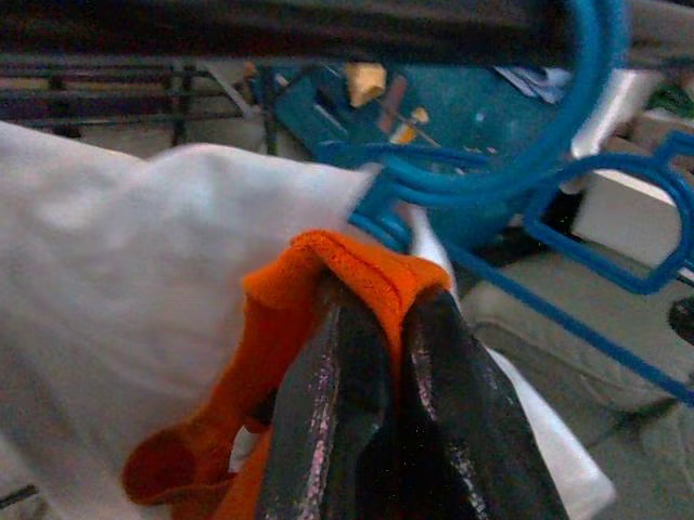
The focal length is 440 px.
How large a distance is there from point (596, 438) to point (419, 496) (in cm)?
56.5

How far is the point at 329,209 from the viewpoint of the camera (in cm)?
11.9

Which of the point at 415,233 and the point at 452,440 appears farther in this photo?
the point at 415,233

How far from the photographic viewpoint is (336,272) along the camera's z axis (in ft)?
0.26

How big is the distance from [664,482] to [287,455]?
1.750 feet

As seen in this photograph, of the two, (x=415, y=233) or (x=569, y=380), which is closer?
(x=415, y=233)

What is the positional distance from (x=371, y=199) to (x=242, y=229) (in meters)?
0.05

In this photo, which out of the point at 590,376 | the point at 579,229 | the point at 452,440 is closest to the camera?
the point at 452,440

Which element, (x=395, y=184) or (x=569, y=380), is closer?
(x=395, y=184)

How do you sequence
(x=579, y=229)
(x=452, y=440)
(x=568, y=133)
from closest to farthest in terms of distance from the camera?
(x=452, y=440)
(x=568, y=133)
(x=579, y=229)

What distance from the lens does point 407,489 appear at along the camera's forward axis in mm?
62

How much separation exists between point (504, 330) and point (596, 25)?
0.49 meters

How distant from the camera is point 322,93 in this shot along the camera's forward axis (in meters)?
0.70

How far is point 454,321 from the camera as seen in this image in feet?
0.23

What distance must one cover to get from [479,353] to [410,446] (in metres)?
0.02

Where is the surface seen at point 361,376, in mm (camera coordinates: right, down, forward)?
(1, 16, 61)

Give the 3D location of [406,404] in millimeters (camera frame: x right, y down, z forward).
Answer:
(8, 21, 65)

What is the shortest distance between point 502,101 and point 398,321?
0.54 meters

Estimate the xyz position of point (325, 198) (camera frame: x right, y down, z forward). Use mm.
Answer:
(-7, -16, 120)

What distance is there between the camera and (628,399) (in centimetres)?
47.4

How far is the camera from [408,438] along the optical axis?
0.208ft

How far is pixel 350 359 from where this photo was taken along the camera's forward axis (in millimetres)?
62

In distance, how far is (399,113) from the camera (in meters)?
0.59
